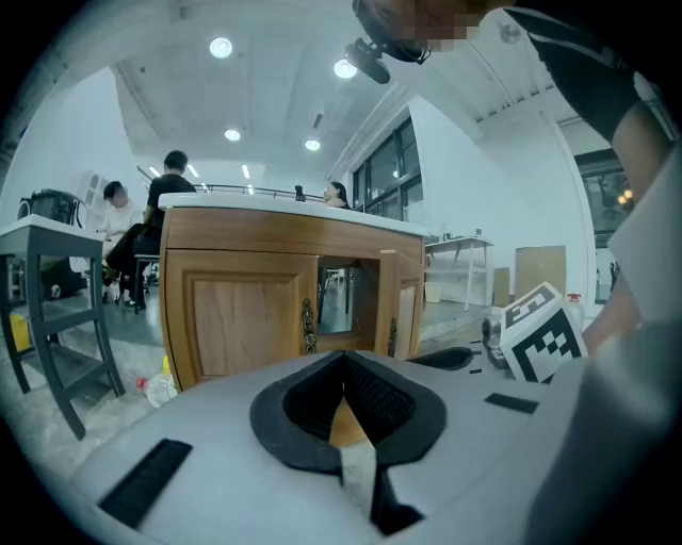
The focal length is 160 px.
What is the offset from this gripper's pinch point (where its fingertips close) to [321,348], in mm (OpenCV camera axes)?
(-71, 178, 357)

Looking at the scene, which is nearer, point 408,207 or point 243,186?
point 408,207

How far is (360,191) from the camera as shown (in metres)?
5.311

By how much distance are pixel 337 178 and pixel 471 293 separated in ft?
21.378

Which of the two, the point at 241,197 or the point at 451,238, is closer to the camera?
the point at 241,197

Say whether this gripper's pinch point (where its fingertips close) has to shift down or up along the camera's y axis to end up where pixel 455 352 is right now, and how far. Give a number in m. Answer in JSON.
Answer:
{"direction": "down", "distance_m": 0.048}

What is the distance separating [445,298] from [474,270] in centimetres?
73.6

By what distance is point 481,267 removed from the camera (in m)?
1.526

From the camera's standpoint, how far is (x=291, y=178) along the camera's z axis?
5763 millimetres

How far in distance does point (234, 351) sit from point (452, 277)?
2524 millimetres

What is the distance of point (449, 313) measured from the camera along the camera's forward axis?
1362 mm

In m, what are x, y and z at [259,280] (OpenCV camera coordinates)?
(-0.140, 0.012, 0.257)

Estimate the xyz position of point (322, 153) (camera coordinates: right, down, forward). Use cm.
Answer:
(-74.8, -459.9, 535.9)

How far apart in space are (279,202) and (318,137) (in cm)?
633.8

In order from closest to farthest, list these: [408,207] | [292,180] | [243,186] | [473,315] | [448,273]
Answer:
[473,315]
[448,273]
[408,207]
[243,186]
[292,180]

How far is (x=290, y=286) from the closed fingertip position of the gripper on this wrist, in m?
0.197

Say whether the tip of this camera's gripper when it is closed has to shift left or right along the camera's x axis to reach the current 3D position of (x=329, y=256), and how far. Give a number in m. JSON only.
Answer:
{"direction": "left", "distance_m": 0.031}

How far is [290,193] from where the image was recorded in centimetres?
578.1

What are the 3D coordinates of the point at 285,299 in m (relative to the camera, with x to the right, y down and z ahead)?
(-0.101, 0.047, 0.276)

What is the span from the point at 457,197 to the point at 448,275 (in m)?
1.235

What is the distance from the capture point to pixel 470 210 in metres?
1.909

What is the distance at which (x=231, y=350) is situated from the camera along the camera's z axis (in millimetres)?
238

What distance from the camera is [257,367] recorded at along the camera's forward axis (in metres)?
0.255

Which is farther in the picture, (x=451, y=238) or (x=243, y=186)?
(x=243, y=186)

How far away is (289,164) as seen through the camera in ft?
18.333

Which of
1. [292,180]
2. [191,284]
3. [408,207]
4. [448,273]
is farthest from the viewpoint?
[292,180]

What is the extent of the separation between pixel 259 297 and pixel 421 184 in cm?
399.3
